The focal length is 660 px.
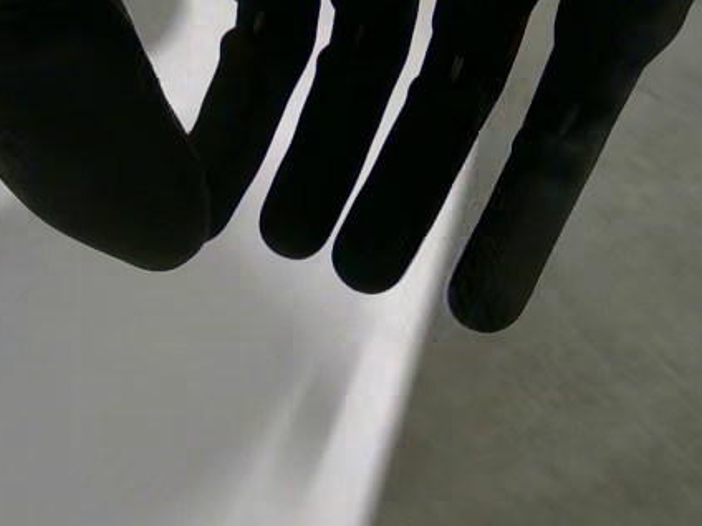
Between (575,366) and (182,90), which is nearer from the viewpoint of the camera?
(182,90)

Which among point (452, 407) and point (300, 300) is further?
point (452, 407)

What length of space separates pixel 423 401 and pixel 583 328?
234 millimetres

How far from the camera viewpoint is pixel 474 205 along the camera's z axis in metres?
0.739

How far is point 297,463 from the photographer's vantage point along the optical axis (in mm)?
182

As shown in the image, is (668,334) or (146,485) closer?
(146,485)

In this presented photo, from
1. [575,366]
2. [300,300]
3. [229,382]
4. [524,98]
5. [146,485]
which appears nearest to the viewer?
[146,485]

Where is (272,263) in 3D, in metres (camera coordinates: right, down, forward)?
(-0.026, 0.000, 0.216)

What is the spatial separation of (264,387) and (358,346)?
2.01 inches

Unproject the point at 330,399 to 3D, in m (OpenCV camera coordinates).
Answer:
(-0.007, 0.043, 0.205)

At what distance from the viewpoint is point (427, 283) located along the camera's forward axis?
0.939 ft

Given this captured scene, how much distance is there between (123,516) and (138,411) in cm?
2.5

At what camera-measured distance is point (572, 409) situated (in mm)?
841

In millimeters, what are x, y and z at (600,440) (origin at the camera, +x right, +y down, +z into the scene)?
(318, 229, 854)

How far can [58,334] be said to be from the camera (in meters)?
0.146

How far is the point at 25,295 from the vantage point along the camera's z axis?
14.4 centimetres

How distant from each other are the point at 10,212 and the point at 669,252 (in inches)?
27.23

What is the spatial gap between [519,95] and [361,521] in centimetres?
55.5

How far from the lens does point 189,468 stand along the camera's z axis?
0.155 meters

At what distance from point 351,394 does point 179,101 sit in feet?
0.396

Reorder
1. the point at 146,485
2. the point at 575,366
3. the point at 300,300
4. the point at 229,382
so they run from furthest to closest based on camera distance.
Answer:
the point at 575,366
the point at 300,300
the point at 229,382
the point at 146,485

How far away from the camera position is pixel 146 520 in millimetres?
140

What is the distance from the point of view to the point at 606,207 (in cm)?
70.2
